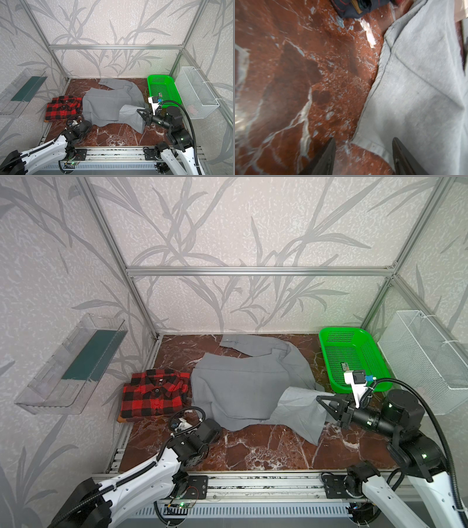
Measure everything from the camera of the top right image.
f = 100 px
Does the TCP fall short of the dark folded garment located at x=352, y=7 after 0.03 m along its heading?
yes
